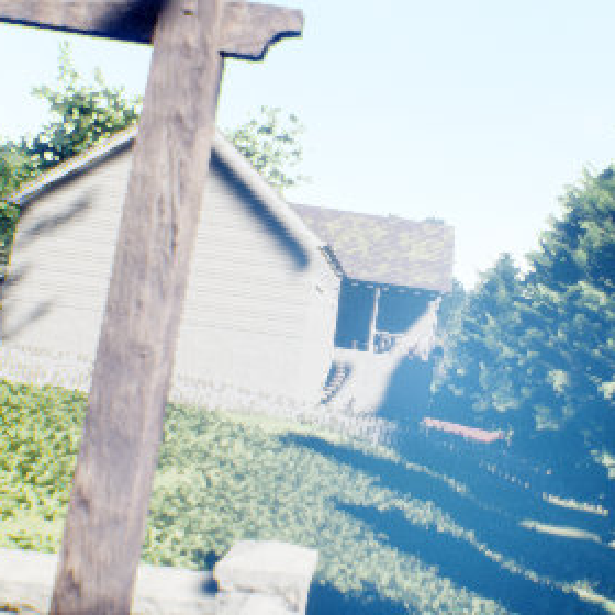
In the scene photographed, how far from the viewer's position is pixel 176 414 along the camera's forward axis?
2038 cm

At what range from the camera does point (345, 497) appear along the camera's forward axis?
550 inches

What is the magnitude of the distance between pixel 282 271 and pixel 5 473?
1520 centimetres

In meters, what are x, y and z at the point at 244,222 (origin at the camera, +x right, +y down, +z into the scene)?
(-2.01, -2.98, 25.54)

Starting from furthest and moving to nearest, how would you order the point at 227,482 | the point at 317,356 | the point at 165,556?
1. the point at 317,356
2. the point at 227,482
3. the point at 165,556

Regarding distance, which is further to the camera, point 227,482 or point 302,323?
point 302,323

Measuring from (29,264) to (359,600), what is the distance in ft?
69.2

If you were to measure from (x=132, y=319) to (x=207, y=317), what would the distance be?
23554 mm

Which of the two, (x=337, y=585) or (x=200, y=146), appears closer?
(x=200, y=146)

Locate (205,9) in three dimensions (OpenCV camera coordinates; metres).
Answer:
(-0.27, -0.85, 2.09)

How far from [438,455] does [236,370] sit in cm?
780

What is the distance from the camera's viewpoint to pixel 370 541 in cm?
1106

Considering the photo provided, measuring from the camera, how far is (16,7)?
222 cm

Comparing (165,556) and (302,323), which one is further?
(302,323)

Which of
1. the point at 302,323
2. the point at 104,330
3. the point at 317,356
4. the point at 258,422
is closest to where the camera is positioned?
the point at 104,330

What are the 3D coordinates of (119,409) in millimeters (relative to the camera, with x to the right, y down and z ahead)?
(-483, 273, 2028)

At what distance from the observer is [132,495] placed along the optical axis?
200cm

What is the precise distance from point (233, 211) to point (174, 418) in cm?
892

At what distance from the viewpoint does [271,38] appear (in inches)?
83.4

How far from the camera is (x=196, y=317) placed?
25474 mm

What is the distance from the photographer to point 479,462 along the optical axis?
20911 mm

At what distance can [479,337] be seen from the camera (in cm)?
4528

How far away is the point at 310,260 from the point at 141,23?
23.0 meters
